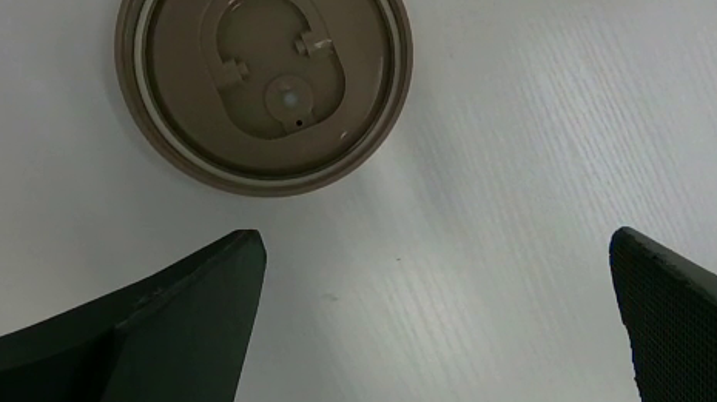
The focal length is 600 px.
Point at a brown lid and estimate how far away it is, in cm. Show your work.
Location: (267, 42)
Endpoints: (117, 50), (410, 50)
Size in pixels = 410 - 117 = 293 px
Physical size ≈ 11.8 cm
Depth = focal length · physical size / size in pixels = 600 · 11.8 / 293 = 24.2 cm
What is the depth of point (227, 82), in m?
0.247
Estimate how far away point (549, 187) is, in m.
0.281
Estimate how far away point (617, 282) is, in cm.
14.5
